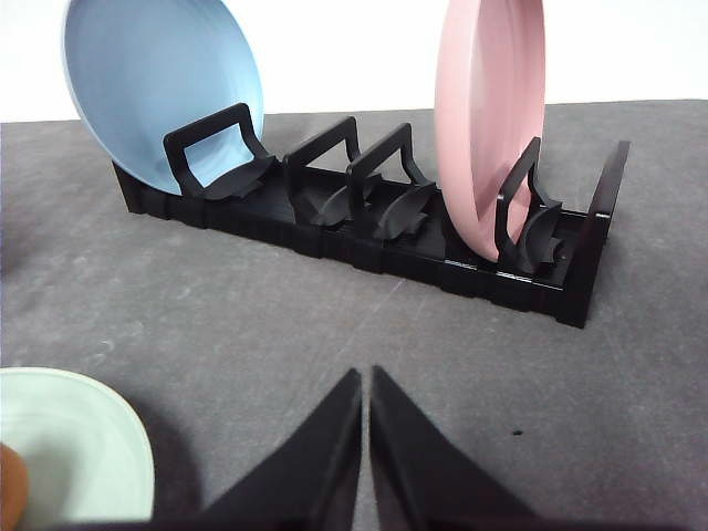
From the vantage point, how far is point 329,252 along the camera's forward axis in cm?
38.6

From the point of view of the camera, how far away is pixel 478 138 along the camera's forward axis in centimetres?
35.0

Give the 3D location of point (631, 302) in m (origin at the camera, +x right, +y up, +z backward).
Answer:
(0.175, -0.025, -0.328)

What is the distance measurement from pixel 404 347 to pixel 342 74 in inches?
19.38

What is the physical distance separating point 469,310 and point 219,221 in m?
0.227

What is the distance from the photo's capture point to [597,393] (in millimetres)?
267

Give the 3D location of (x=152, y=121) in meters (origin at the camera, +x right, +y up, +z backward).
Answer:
(-0.186, 0.126, -0.441)

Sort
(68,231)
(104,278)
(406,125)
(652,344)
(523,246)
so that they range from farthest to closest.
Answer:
(68,231), (406,125), (104,278), (523,246), (652,344)

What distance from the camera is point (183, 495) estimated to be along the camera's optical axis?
0.754 feet

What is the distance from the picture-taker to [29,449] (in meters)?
0.246

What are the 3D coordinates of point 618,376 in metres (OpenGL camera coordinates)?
(0.140, -0.062, -0.276)

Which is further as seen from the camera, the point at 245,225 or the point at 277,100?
the point at 277,100

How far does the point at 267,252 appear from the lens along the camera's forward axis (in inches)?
15.74

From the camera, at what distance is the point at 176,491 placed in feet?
0.758

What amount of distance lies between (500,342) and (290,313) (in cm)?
13.6

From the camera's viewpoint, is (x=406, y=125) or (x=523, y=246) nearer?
(x=523, y=246)

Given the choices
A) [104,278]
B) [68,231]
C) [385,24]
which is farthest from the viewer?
[385,24]

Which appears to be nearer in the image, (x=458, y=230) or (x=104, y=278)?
(x=458, y=230)

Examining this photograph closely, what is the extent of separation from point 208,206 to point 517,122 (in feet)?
0.865

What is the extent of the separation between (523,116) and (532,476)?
280 millimetres

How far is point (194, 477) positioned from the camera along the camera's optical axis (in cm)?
23.7

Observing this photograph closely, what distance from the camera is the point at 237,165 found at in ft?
1.620
